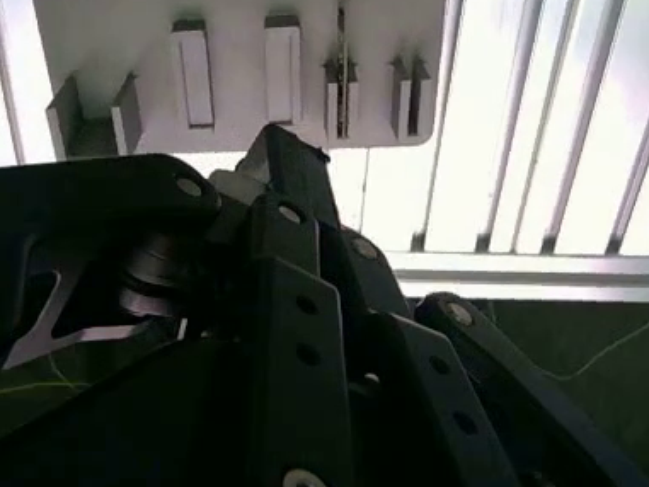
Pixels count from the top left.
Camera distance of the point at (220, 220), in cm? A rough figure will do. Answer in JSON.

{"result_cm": 12}

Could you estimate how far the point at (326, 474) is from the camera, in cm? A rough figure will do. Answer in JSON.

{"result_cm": 7}

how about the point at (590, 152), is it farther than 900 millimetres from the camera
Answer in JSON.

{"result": false}

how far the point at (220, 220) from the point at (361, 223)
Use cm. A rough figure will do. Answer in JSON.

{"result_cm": 30}

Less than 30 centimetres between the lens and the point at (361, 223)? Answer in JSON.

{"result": false}

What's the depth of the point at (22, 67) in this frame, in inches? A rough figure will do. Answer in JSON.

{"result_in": 14}

